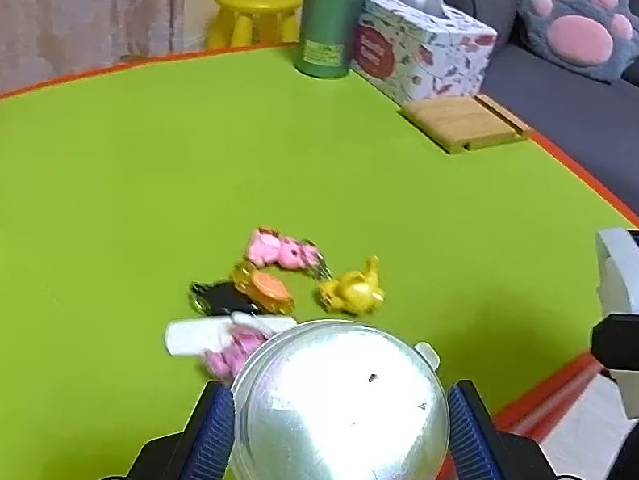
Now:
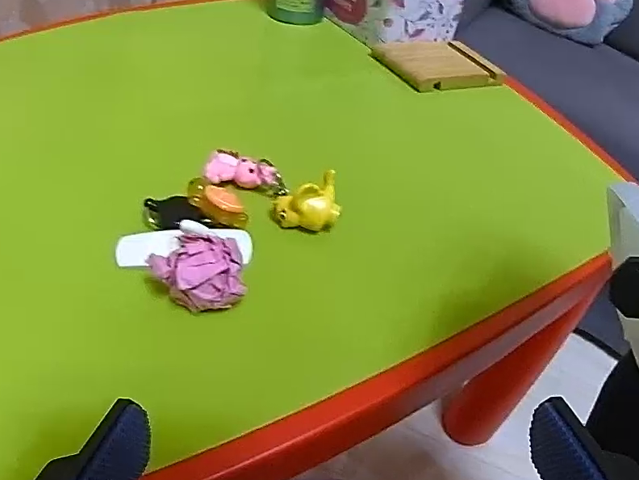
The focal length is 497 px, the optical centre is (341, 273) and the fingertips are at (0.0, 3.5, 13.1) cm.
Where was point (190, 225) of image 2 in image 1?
[241, 319]
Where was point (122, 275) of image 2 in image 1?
[173, 362]
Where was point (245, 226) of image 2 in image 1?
[292, 312]
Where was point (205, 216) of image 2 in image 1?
[252, 303]
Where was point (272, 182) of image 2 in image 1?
[314, 263]
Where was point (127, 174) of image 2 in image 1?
[168, 248]
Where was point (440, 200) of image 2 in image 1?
[475, 273]
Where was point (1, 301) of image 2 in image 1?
[51, 387]
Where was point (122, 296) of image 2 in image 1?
[174, 383]
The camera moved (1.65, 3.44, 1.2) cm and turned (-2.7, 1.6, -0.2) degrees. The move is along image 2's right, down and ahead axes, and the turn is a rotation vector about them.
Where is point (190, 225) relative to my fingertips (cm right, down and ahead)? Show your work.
Match in image 1: (241, 319)
Lens distortion: small
Corrected for the turn = (241, 319) rotated by (2.7, -1.6, 0.2) degrees = (227, 295)
Parallax in y = 295 − 225 = 70 px
Pixels from centre = 295 − 273 = 22 px
Depth = (focal length × move down − pixels from centre × move ahead) ÷ parallax = (497 × 3.44 − 22 × 1.2) ÷ 70 = (1709.68 − 26.4) ÷ 70 = 1683.28 ÷ 70 = 24.0 cm
Right of the camera ≈ -7.6 cm
Down from the camera ≈ -2.4 cm
From the fingertips = (right, down, depth) − fingertips = (-7.6, -2.4, 24.0) − (0.0, 3.5, 13.1) = (-7.6, -5.9, 10.9) cm
Between the fingers? no
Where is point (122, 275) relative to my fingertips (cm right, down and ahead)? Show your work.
Match in image 1: (173, 362)
Lens distortion: too large to triangulate
Estimated depth ≈ 24.3 cm
Right of the camera ≈ -11.5 cm
Down from the camera ≈ 0.1 cm
From the fingertips = (right, down, depth) − fingertips = (-11.5, 0.1, 24.3) − (0.0, 3.5, 13.1) = (-11.5, -3.4, 11.2) cm
Between the fingers? no
